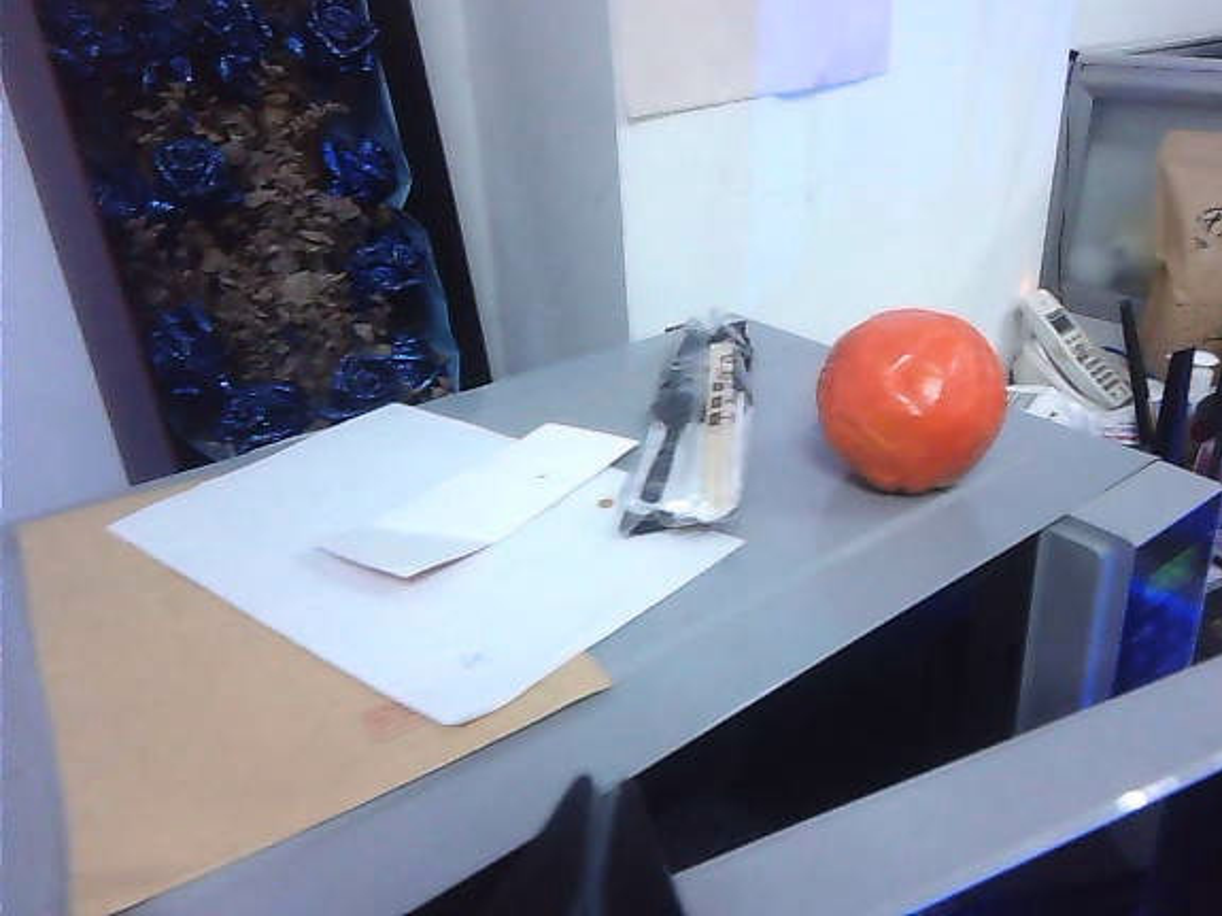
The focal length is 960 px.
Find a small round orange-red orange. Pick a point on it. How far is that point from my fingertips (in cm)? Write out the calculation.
Where the fingertips would meet: at (603, 794), depth ≈ 9.5 cm
Small round orange-red orange: at (912, 398), depth ≈ 36.7 cm
Ahead = object depth - fingertip depth = 36.7 - 9.5 = 27.2 cm
Right of the fingertips ≈ 9.1 cm
Down from the fingertips ≈ -4.2 cm
Total distance = sqrt(ahead^2 + right^2 + down^2) = sqrt(27.2^2 + 9.1^2 + (-4.2)^2) = 29.0 cm
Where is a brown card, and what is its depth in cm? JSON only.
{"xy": [192, 749], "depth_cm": 27.4}
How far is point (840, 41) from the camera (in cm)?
77.3
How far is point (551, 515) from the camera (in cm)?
38.6
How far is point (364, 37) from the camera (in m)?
0.616
